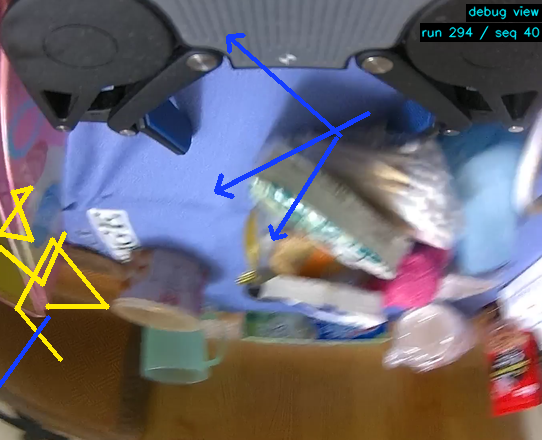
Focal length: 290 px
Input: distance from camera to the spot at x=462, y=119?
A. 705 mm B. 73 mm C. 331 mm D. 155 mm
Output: B. 73 mm
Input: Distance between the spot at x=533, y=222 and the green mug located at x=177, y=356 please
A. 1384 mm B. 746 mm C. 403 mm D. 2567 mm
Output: C. 403 mm
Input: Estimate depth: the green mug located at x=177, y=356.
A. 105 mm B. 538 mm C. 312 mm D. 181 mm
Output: C. 312 mm
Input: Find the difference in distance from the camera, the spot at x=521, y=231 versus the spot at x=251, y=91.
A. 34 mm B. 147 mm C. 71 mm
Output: C. 71 mm
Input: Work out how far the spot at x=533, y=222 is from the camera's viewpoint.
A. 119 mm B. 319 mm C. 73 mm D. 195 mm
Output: D. 195 mm
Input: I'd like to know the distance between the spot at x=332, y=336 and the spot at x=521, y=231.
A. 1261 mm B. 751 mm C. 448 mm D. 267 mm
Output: D. 267 mm
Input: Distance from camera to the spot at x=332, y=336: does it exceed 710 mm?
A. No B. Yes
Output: A. No
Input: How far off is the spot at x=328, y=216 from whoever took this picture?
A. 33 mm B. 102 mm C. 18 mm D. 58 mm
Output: B. 102 mm
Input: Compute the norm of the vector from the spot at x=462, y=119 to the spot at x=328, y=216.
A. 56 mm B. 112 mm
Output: A. 56 mm
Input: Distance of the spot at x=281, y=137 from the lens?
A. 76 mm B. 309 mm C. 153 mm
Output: C. 153 mm
